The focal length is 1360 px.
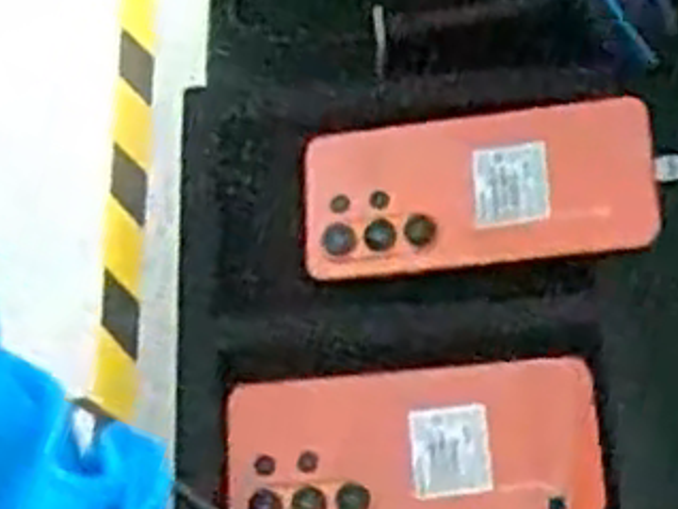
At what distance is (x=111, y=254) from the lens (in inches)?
65.17

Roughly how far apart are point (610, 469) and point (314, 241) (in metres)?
0.184

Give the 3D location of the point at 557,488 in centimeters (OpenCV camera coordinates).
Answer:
(10.1, 10.9, 62.9)

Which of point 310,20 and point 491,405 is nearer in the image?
point 491,405

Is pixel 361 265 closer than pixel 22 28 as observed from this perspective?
Yes

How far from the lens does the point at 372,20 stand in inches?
29.66

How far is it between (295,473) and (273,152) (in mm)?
168

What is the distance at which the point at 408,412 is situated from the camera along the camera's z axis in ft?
2.149

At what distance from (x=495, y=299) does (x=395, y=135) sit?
0.331 feet

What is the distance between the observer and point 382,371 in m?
0.663

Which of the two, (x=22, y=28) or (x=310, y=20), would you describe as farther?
(x=22, y=28)

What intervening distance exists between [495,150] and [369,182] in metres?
0.066

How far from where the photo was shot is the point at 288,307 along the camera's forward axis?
2.229 feet

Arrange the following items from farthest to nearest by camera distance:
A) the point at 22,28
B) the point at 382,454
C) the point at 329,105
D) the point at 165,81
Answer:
the point at 22,28
the point at 165,81
the point at 329,105
the point at 382,454

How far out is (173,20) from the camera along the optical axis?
1.686 metres

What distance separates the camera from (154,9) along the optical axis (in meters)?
1.713

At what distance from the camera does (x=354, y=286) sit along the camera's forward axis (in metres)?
0.681

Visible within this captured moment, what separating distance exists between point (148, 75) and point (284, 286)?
1.061 meters

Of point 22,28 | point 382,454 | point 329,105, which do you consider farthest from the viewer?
point 22,28

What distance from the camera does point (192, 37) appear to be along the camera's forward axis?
1692mm

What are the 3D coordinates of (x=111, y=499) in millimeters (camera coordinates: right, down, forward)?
(-67, 73, 420)

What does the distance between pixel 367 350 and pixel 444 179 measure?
0.094 metres

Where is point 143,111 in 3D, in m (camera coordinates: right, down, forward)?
(-0.237, -0.175, 1.684)
